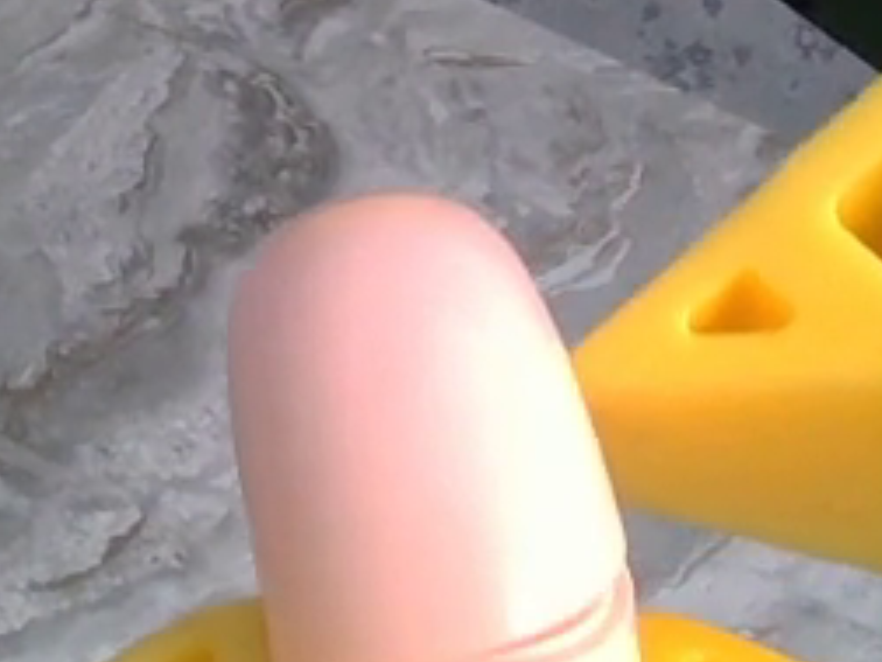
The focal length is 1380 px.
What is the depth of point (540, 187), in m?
0.58
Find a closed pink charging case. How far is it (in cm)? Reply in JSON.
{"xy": [432, 642], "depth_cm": 6.5}
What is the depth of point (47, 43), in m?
0.56
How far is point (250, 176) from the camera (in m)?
0.53
